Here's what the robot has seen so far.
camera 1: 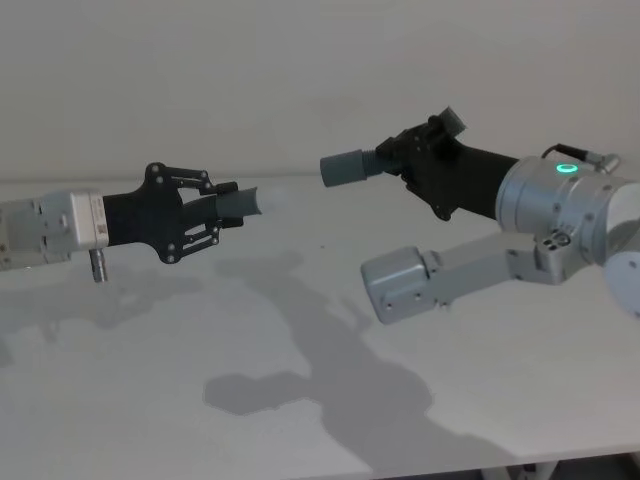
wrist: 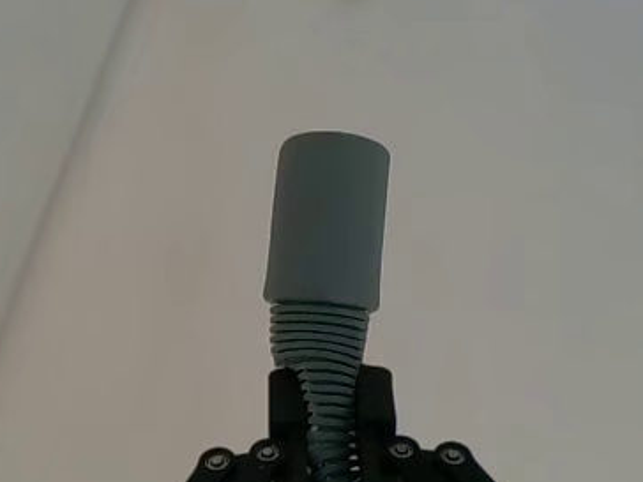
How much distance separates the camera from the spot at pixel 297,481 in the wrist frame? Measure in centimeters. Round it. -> It's 15 cm away.
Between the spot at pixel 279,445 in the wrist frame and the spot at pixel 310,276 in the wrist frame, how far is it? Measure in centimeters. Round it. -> 4 cm
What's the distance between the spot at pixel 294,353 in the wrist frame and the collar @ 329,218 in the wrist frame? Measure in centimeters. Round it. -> approx 3 cm
